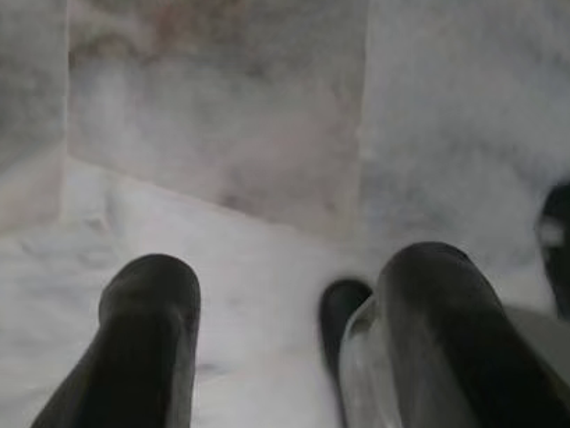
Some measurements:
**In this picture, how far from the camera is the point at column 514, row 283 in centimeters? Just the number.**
61.9

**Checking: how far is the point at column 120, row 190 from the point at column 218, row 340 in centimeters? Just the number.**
19.5

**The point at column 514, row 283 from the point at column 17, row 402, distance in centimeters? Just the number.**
56.6

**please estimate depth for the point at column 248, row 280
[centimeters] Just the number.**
61.5

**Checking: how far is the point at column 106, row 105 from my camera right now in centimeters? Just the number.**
58.9

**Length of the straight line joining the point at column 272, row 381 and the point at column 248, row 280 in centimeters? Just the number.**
11.5

